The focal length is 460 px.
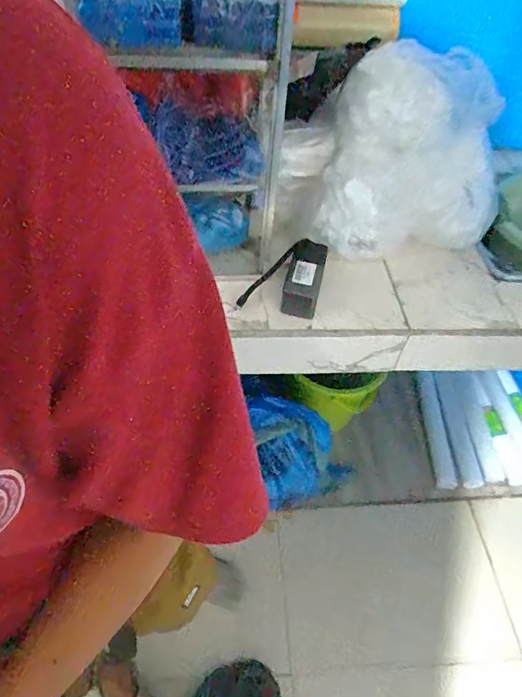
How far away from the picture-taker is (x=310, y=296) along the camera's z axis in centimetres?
68.7

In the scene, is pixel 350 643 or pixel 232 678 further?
pixel 350 643

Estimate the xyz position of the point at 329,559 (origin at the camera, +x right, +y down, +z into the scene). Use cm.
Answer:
(19.7, 60.7, 131.5)

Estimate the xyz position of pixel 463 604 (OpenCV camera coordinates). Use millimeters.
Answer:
(540, 681, 1217)

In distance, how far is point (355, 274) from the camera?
0.77 m

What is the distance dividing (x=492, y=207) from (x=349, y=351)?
1.222 ft

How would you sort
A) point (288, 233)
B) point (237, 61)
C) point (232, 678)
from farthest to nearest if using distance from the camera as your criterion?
point (232, 678), point (288, 233), point (237, 61)

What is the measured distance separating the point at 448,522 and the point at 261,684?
2.207ft

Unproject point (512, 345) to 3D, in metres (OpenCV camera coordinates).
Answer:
(0.396, -0.005, 0.718)

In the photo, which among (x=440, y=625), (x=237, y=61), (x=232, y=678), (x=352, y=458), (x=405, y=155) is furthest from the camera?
(x=352, y=458)

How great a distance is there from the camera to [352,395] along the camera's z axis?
4.030 ft

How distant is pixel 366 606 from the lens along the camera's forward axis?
1.25 m

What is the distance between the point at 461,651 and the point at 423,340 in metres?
0.93

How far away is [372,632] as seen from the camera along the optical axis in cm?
121.2

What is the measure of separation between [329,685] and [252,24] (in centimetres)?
137.3

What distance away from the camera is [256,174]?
64.4 cm

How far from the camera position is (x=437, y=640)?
3.851 ft

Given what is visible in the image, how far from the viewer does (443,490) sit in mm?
1387

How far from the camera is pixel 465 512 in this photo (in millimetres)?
1370

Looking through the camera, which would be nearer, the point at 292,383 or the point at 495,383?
the point at 292,383

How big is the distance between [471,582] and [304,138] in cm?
121.4

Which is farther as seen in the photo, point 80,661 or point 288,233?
point 288,233

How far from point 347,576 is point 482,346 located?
873mm
